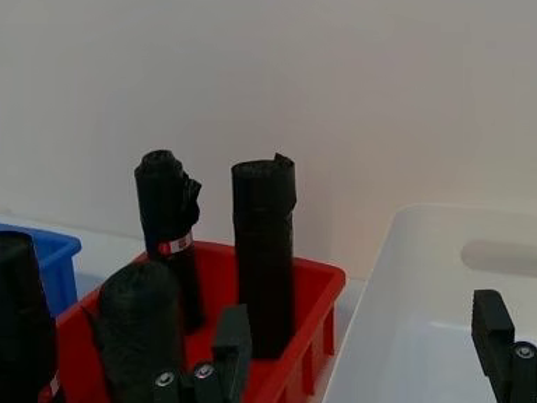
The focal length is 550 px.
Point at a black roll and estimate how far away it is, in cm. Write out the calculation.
Pixel: (262, 182)
Endpoints: (236, 257), (291, 255)
Size in the image = √((291 − 236)² + (257 − 255)²) = 55 px
Physical size ≈ 4.2 cm
Distance = focal length × physical size / size in the image = 550 × 4.2 / 55 = 42.0 cm
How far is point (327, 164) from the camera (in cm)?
54.2
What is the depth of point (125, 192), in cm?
62.8
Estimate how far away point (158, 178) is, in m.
0.43
